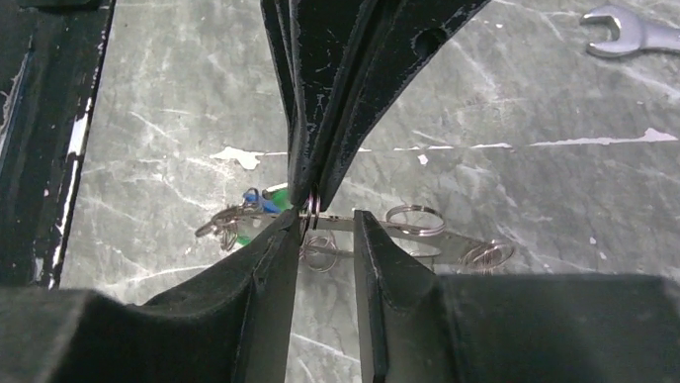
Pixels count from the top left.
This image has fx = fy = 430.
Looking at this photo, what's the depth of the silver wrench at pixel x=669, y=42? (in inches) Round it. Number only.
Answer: 12
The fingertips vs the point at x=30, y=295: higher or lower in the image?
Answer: higher
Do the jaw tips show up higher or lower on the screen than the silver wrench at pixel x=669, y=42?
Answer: lower
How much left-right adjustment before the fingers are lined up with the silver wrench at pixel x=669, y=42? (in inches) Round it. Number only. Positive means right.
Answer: +10
